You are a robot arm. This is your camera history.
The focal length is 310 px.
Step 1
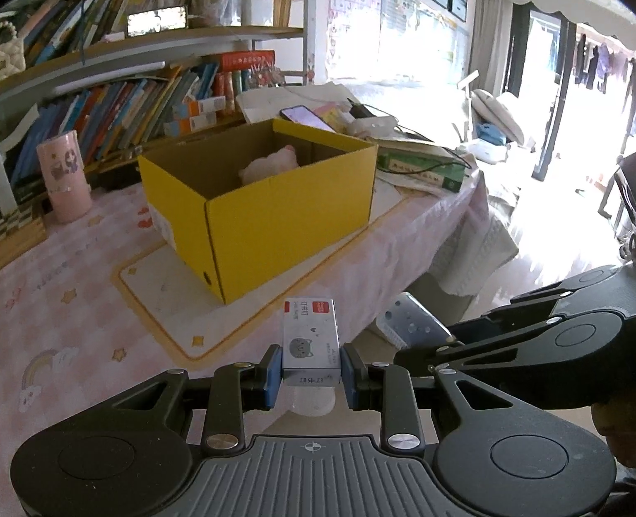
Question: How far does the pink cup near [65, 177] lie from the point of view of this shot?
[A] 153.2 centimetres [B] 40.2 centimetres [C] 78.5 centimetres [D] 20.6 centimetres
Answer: B

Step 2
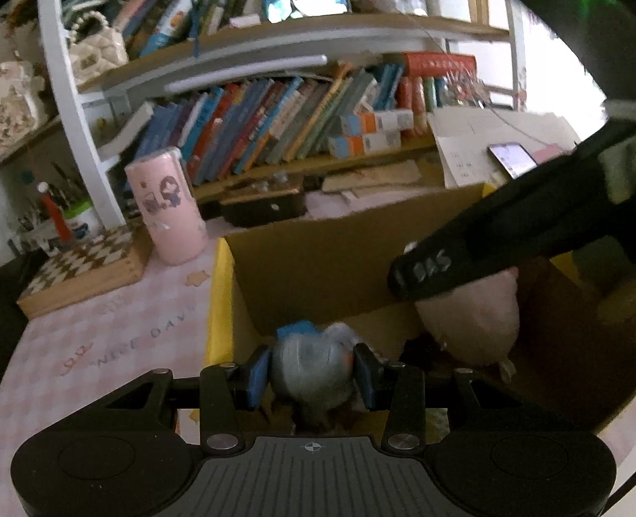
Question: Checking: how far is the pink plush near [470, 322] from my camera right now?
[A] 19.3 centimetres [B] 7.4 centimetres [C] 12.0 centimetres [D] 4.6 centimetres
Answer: A

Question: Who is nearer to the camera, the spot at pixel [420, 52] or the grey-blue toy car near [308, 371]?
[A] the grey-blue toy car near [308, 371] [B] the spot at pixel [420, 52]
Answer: A

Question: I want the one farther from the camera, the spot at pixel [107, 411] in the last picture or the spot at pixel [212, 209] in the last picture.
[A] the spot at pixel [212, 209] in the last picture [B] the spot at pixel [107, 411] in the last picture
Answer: A

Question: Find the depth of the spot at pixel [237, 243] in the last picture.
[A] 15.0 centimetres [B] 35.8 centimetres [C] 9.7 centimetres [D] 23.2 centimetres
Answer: D

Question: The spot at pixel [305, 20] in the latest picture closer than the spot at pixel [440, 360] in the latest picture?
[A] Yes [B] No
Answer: B

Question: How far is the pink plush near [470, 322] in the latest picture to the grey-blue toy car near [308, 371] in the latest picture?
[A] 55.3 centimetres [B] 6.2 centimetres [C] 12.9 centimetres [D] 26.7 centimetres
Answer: C

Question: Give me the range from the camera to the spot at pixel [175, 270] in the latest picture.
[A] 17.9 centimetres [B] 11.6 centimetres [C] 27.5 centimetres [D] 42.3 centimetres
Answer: D

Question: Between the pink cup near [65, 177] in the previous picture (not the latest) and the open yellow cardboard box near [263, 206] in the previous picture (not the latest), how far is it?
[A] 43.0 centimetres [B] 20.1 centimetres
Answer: A

